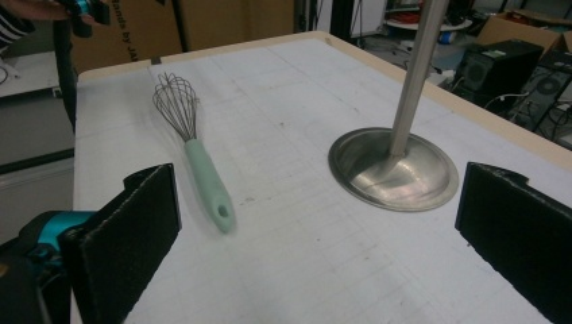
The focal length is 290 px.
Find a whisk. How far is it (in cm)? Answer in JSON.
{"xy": [176, 100], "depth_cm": 46.6}
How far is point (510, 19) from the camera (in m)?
2.288
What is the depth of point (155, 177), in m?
0.077
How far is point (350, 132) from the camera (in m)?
0.391
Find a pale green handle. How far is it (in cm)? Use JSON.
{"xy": [215, 197], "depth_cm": 27.5}
